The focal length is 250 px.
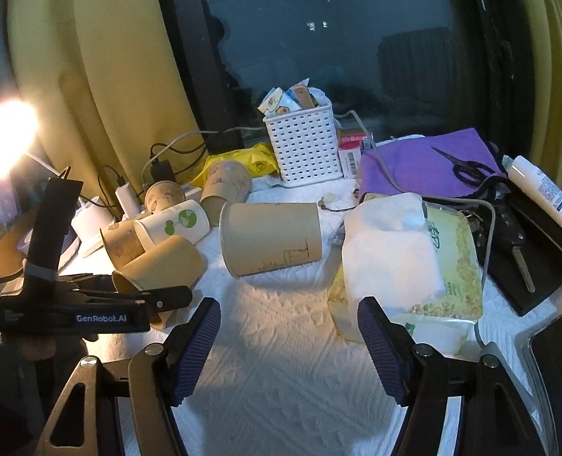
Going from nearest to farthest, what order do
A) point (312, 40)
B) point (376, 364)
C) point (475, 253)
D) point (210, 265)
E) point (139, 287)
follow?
point (376, 364), point (475, 253), point (139, 287), point (210, 265), point (312, 40)

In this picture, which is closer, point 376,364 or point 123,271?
point 376,364

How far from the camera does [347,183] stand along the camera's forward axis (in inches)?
14.01

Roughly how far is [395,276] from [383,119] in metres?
0.54

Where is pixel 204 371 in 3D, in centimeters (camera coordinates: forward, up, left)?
(16.3, -11.1, 6.1)

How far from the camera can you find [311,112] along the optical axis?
31.9 centimetres

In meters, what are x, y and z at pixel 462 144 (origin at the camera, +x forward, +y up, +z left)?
(0.274, 0.124, -0.261)

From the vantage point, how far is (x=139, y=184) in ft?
1.40

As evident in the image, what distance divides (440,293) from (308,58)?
1.642ft

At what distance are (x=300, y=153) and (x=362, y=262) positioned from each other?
25.1cm

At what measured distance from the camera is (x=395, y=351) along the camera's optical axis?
0.07 m

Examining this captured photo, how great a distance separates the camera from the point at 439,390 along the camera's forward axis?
0.167 ft

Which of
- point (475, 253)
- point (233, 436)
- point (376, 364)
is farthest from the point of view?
point (475, 253)

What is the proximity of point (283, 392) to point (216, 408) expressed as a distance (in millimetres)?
50

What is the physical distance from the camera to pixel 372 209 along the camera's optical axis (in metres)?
0.19

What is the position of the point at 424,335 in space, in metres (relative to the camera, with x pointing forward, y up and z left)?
(0.118, -0.063, -0.084)

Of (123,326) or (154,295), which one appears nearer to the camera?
(123,326)

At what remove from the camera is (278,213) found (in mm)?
210

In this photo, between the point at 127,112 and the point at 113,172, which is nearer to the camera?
the point at 127,112

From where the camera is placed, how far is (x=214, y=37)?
359mm

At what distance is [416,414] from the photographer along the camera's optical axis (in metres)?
0.04

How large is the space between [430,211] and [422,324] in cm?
9.5

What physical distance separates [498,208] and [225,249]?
0.26 meters
